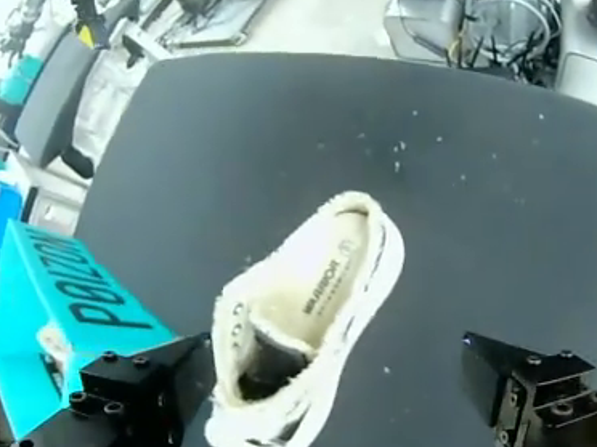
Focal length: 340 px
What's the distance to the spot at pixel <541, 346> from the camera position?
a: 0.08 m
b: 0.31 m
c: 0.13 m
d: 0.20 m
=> d
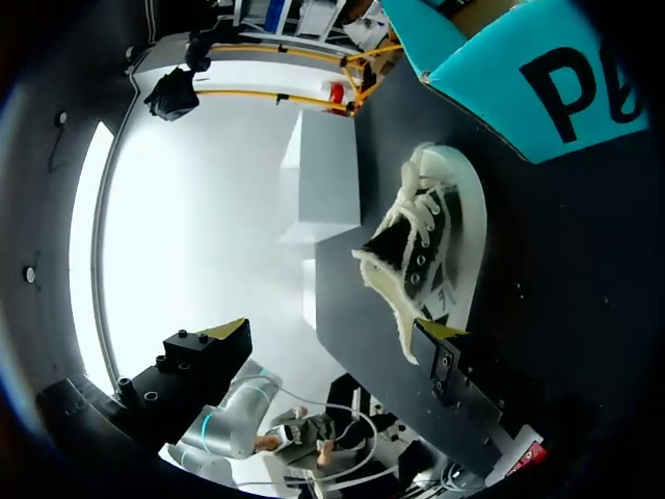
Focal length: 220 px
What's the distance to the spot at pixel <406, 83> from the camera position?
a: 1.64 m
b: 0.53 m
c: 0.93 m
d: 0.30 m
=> d
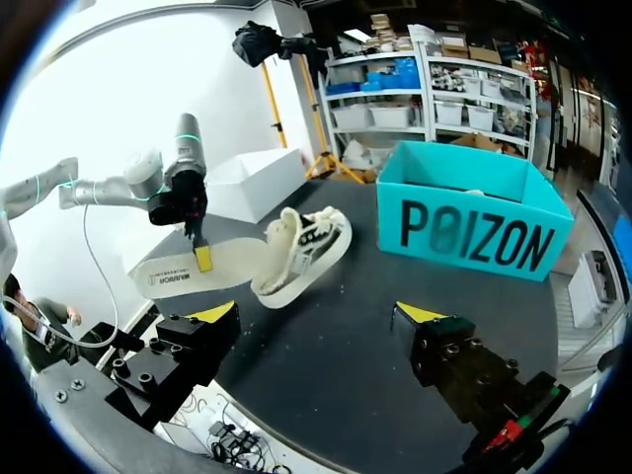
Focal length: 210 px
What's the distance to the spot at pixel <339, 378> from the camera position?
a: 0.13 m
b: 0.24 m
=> b
